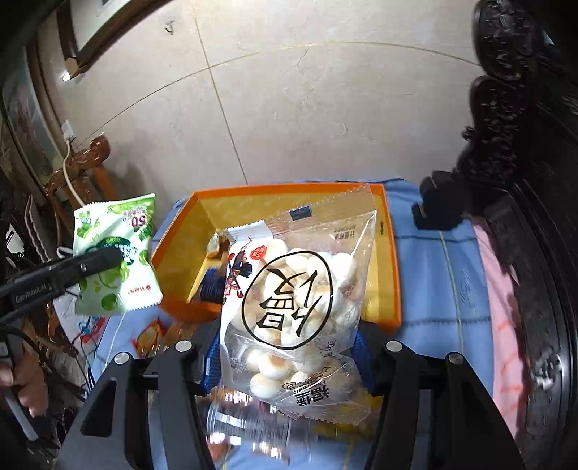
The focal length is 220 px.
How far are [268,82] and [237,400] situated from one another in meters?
0.483

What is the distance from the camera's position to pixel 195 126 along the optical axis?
15.98 inches

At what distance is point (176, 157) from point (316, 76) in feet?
1.269

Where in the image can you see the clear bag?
(300,289)

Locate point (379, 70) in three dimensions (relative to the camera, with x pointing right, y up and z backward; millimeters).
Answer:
(147, 288, -256)

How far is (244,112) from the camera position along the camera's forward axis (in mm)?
371

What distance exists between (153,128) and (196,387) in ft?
1.901

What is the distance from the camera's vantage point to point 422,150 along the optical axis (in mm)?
348

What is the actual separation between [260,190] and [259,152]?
13.4 cm

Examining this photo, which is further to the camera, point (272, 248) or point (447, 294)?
point (447, 294)

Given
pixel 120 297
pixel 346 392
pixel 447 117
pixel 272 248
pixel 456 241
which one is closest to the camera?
pixel 346 392

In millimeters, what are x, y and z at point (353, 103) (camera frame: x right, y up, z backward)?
(112, 251, -318)

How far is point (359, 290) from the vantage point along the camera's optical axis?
86mm

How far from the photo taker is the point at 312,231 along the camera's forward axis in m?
0.092

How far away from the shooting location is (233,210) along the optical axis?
0.409 metres

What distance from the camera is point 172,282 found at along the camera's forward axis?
33.5 cm

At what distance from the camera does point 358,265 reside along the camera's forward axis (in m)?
0.085
